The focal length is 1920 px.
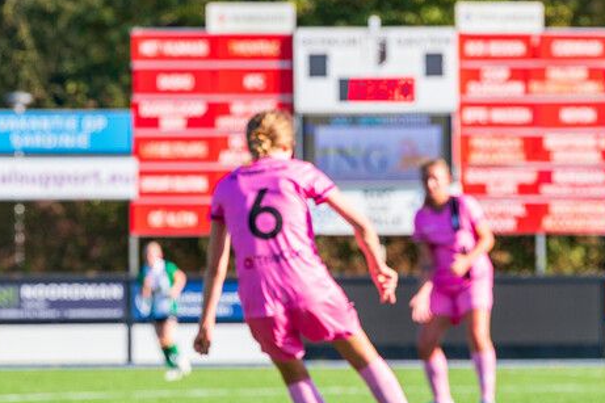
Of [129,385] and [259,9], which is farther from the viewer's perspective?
[259,9]

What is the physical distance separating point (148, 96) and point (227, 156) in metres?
1.32

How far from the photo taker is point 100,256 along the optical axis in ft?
120

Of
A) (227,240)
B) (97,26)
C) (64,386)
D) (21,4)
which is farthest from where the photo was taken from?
(21,4)

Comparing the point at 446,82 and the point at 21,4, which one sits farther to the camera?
the point at 21,4

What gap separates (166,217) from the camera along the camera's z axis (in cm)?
2571

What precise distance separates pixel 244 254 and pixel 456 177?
16.6 meters

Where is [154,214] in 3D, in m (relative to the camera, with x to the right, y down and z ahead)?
(-1.99, 0.18, 25.70)

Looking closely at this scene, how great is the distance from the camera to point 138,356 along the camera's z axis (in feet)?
84.2

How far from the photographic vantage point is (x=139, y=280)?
84.0 feet

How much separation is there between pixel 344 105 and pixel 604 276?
429 cm

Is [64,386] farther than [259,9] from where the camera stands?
No

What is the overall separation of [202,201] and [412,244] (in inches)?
354

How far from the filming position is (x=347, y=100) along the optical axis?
2496cm

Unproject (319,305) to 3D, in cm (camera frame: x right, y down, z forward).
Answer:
(8, 49, 905)

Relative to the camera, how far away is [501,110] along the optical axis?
25.8 meters

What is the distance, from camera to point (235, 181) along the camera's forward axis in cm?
915

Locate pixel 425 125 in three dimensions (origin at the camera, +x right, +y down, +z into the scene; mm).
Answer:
(1610, -994, 25168)

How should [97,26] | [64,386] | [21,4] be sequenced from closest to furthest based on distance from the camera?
[64,386] < [97,26] < [21,4]

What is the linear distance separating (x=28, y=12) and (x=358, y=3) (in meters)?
13.5

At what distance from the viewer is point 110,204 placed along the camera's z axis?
118ft

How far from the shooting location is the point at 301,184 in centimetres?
904

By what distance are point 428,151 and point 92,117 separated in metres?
4.92
